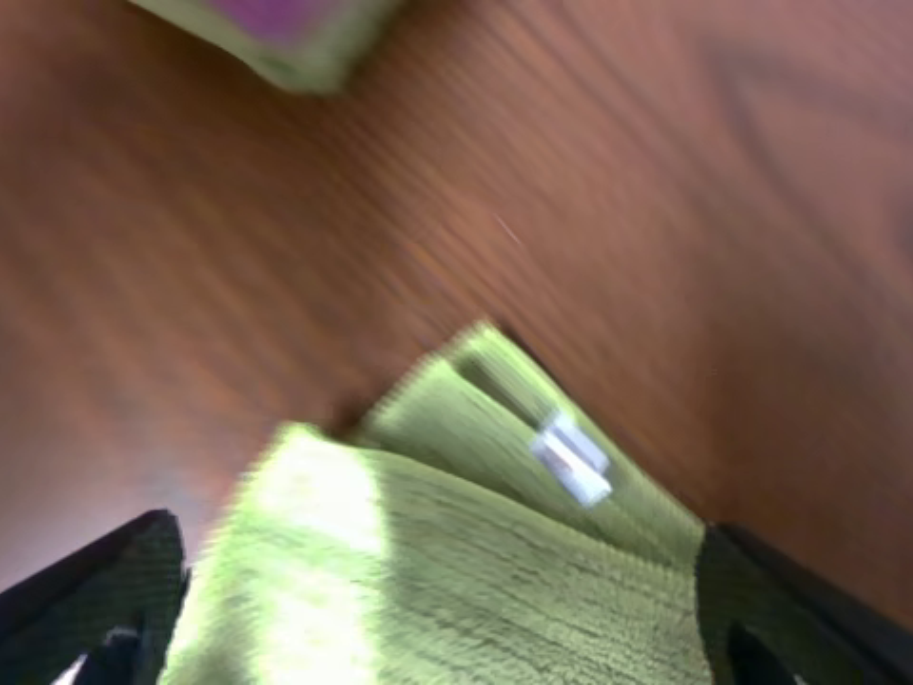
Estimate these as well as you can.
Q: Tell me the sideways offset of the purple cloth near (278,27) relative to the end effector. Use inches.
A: 1.7 to the left
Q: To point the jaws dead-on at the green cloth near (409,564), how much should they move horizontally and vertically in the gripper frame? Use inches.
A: 0.3 to the left, then 1.8 down
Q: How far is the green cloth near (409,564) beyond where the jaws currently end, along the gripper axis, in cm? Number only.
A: 4.7
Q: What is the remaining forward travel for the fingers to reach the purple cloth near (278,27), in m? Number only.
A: 0.119
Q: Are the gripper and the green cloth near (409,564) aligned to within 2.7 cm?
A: no
